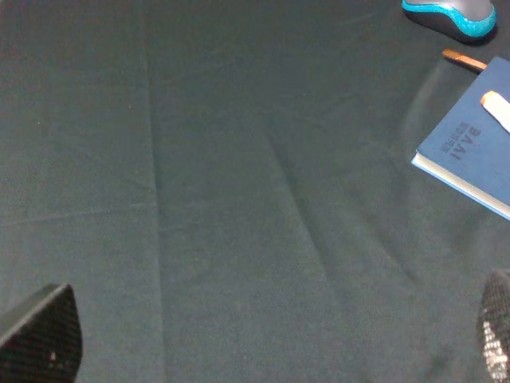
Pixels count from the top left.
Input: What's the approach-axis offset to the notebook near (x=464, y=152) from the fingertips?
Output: 30.5 centimeters
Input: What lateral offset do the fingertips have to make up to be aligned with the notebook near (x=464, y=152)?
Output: 17.9 centimeters right
